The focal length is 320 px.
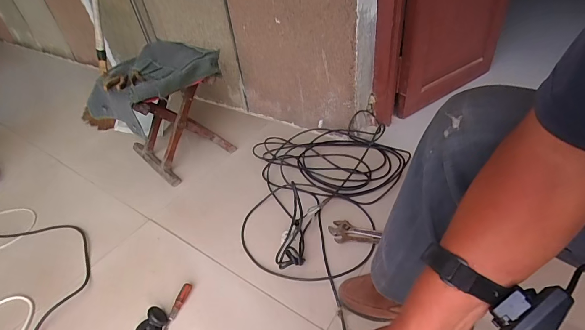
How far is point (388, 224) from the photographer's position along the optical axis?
1.756 ft

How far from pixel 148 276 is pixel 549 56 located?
1.553 meters

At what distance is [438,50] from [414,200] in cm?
85.6

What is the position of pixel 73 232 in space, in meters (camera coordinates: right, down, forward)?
(-0.618, 0.191, 0.914)

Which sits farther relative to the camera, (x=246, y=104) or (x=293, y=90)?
(x=246, y=104)

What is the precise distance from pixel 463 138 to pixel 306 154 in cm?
72.1

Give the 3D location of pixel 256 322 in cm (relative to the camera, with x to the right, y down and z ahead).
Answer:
(-7.5, 33.1, 68.4)

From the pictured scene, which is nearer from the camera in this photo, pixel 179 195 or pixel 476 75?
pixel 179 195

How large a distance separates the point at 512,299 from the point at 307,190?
672mm

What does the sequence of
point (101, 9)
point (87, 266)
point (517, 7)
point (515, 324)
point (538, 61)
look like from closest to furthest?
point (515, 324) → point (87, 266) → point (517, 7) → point (538, 61) → point (101, 9)

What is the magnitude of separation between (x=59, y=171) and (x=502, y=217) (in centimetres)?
131.7

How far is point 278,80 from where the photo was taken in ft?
3.599

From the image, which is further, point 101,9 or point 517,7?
point 101,9

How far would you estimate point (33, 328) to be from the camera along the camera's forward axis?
0.706 m

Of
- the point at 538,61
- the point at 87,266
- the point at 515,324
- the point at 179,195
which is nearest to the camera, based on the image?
the point at 515,324

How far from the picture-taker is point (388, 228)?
0.537 m

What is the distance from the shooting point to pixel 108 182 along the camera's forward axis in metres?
1.099

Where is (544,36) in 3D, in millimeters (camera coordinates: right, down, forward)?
(920, -468, 1186)

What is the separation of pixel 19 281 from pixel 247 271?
57.1 centimetres

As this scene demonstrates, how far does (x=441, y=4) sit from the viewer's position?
105.4cm

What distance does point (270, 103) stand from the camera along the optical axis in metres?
1.220

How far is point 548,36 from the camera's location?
1.186 metres

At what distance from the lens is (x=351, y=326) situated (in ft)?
2.129
